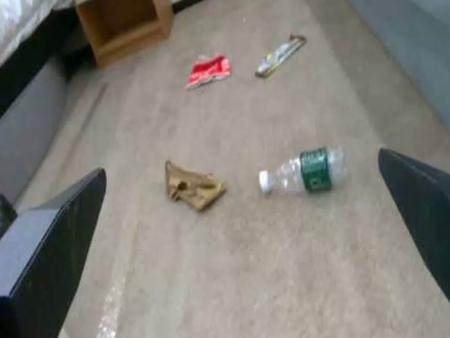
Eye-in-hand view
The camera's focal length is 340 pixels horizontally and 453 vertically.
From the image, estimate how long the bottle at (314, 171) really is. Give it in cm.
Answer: Maybe 17.3 cm.
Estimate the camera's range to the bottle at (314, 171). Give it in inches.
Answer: 26.5 in.
